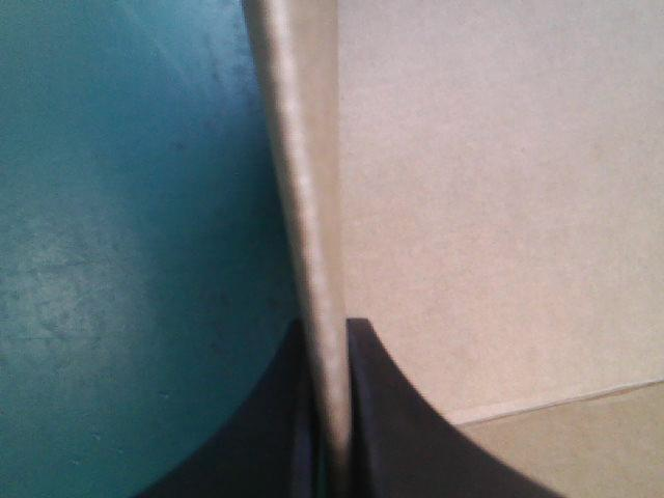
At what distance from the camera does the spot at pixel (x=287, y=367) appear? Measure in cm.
9 centimeters.
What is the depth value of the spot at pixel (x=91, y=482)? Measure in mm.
190 millimeters.
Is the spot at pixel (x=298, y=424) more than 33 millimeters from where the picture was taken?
Yes.
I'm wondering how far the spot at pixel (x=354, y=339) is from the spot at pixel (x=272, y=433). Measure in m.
0.03 meters.
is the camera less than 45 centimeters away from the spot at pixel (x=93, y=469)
Yes.
